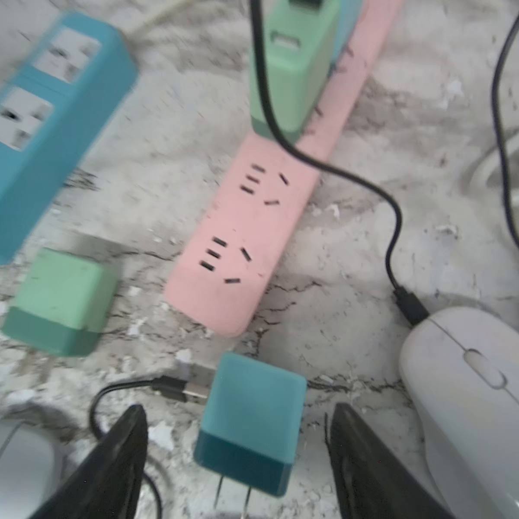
gripper move toward the small plug	right 9 centimetres, up 0 centimetres and forward 6 centimetres
fingertip-to-teal adapter distance	3 centimetres
